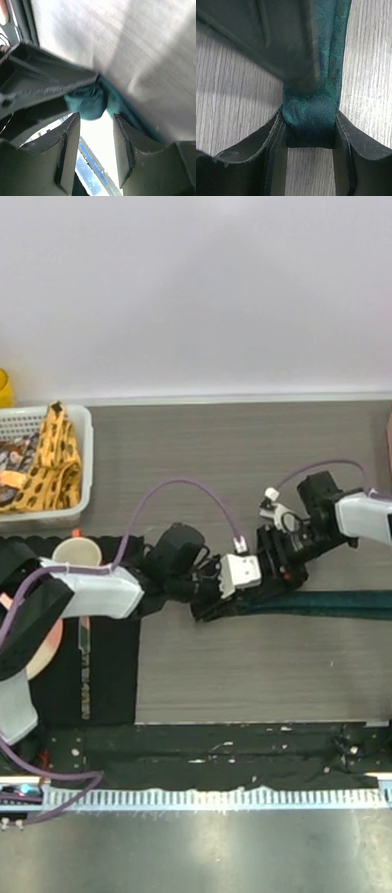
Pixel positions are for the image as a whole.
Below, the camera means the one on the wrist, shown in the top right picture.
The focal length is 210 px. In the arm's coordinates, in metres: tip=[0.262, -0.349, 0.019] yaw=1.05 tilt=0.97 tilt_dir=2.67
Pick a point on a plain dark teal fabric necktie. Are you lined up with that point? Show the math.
Plain dark teal fabric necktie: pixel (331, 28)
Going straight down, the gripper lands at: (310, 114)
Offset right in the image ≈ 0.016 m
Offset up in the image ≈ 0.059 m
Image right, in the arm's axes = (cos(yaw), sin(yaw)) = (cos(1.05), sin(1.05)) = (0.498, 0.867)
Image up, in the arm's axes = (-sin(yaw), cos(yaw)) = (-0.867, 0.498)
Move = offset right × image right + offset up × image up = 0.016 × (0.498, 0.867) + 0.059 × (-0.867, 0.498) = (-0.043, 0.043) m
New position = tip + move = (0.262, -0.349) + (-0.043, 0.043) = (0.219, -0.306) m
Length of the move = √((-0.043)² + 0.043²) = 0.061 m
Lined up (within 0.02 m)? 0.061 ≥ 0.02, so no
